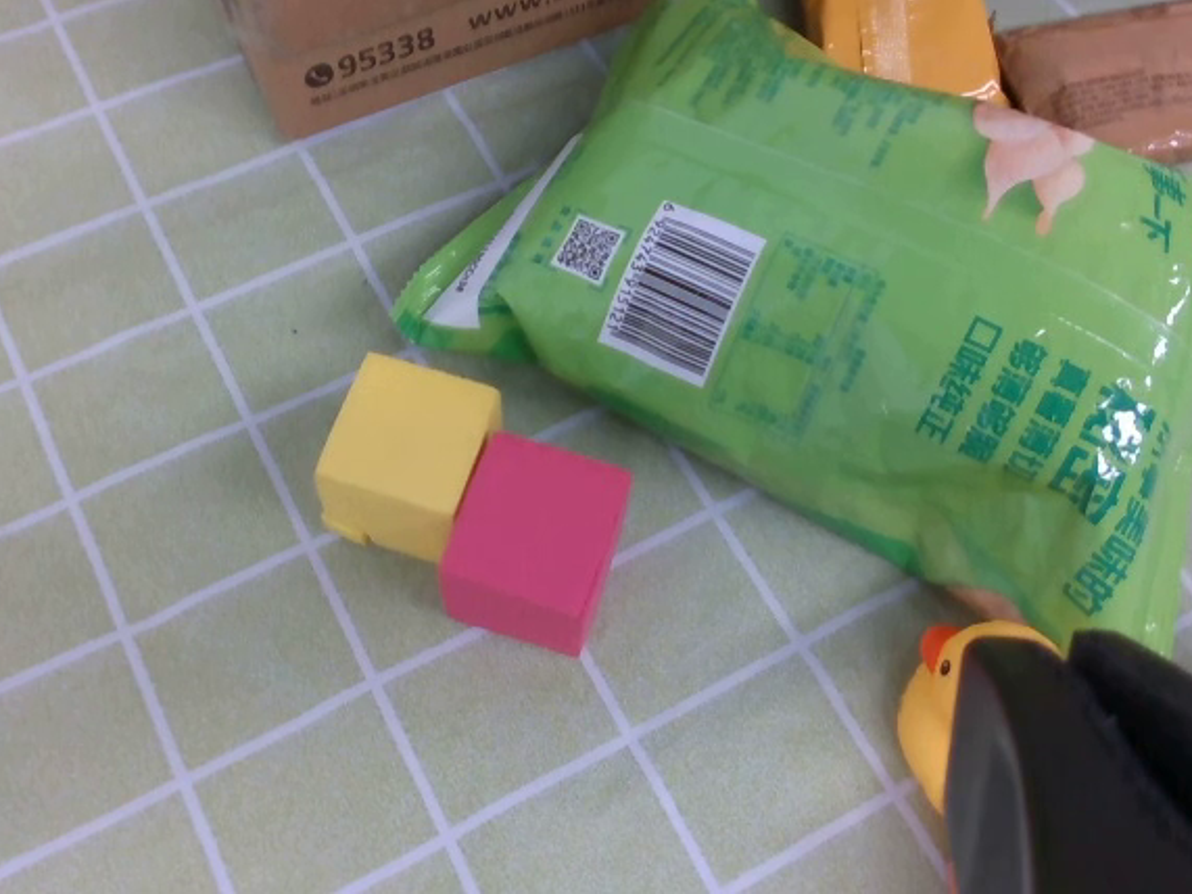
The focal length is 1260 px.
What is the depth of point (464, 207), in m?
0.387
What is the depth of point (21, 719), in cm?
30.9
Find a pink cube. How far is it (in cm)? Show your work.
Position in the image: (537, 527)
Opposite edges: (503, 633), (562, 450)
Size in the image = sqrt((562 - 503)^2 + (633 - 450)^2) = 192 px
True size: about 4.8 cm
Depth = focal length * true size / size in the image = 1260 * 4.8 / 192 = 31.5 cm
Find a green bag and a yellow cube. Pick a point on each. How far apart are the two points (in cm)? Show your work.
Green bag: pixel (932, 314), depth: about 29.2 cm
Yellow cube: pixel (408, 435), depth: about 30.7 cm
Gap in the image plane: about 12.6 cm
Depth gap = 30.7 - 29.2 = 1.5 cm
Distance = sqrt(gap in the image plane^2 + depth gap^2) = sqrt(12.6^2 + 1.5^2) = 12.7 cm
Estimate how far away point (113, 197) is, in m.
0.386
